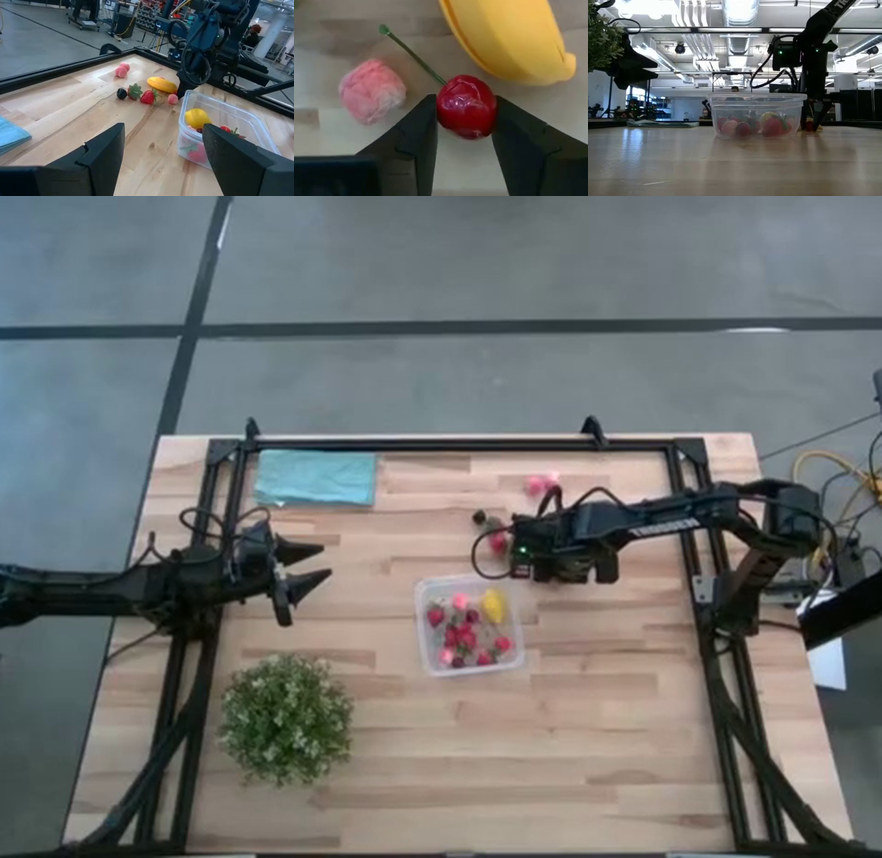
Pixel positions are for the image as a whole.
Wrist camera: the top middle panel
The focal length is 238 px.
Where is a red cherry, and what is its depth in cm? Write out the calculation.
Position in the image: (465, 107)
Opposite edges: (466, 75), (466, 138)
Apparent size = 138 - 75 = 63 px
Physical size ≈ 2.5 cm
Depth = focal length * physical size / apparent size = 238 * 2.5 / 63 = 9.4 cm
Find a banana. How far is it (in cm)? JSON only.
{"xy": [495, 3], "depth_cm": 7.0}
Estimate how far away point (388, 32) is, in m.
0.110
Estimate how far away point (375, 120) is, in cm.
10.7
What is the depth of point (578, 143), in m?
0.064
